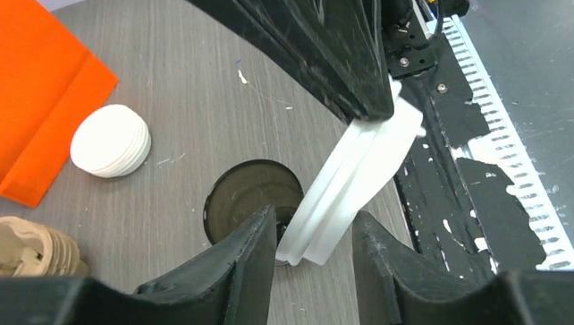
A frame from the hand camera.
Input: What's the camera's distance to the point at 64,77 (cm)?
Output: 51.8cm.
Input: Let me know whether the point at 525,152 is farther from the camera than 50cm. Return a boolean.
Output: False
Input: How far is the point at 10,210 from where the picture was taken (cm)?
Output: 53.6cm.
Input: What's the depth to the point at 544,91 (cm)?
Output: 38.5cm.
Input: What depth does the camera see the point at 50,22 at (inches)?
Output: 19.1in.
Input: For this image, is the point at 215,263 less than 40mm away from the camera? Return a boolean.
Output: False
